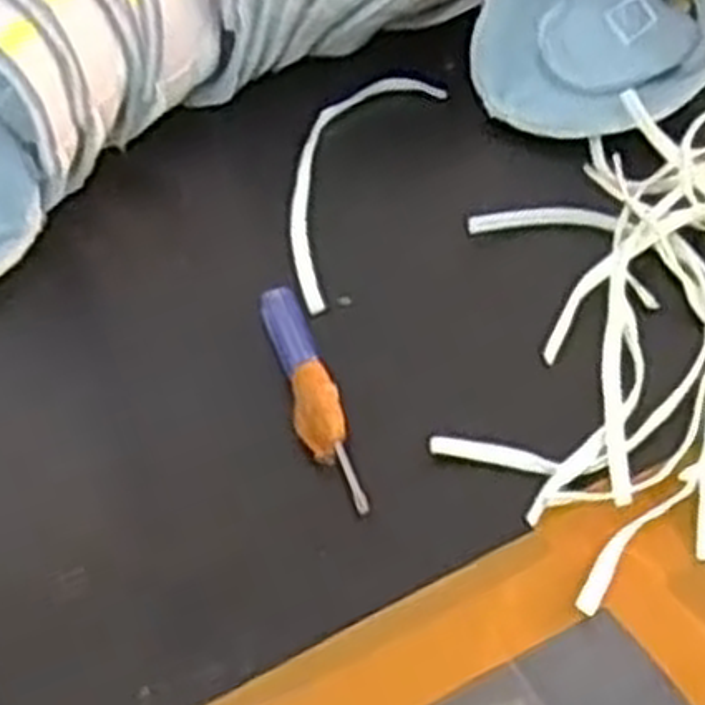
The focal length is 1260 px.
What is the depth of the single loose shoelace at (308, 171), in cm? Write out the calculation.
Opposite edges: (439, 84), (307, 313)
True size: about 12.5 cm
Size in pixels = sqrt((439 - 307)^2 + (313 - 84)^2) = 264 px
Distance = focal length * true size / size in pixels = 1260 * 12.5 / 264 = 59.7 cm
